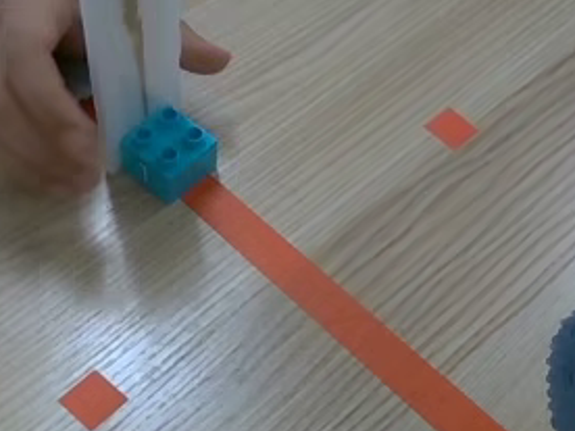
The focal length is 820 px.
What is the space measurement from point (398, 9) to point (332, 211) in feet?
0.473

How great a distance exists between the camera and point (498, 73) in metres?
0.440

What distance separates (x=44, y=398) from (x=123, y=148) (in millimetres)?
120

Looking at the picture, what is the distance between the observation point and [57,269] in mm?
349

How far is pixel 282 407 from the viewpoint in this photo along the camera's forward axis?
318 mm

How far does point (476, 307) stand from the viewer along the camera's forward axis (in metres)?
0.353

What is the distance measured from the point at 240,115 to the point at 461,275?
13.3 centimetres

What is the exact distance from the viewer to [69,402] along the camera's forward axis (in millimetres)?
312

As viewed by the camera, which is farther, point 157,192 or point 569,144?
point 569,144

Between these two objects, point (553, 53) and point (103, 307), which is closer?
point (103, 307)

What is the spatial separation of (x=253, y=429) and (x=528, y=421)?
0.106 meters

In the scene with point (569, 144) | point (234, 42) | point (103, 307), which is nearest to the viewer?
point (103, 307)

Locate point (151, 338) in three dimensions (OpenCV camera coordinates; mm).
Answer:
(-56, 51, 332)

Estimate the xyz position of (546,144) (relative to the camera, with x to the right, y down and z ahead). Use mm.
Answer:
(121, -32, 411)

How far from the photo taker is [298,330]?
34.0cm

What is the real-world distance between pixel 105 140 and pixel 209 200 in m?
0.054

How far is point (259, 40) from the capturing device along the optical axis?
445 mm

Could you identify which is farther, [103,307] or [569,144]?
[569,144]

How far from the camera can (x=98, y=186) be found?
379 millimetres

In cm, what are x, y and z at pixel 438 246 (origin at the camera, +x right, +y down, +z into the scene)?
(6.5, 1.4, 37.1)

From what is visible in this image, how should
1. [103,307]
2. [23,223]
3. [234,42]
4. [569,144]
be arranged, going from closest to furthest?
[103,307], [23,223], [569,144], [234,42]

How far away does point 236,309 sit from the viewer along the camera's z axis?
34.3 cm
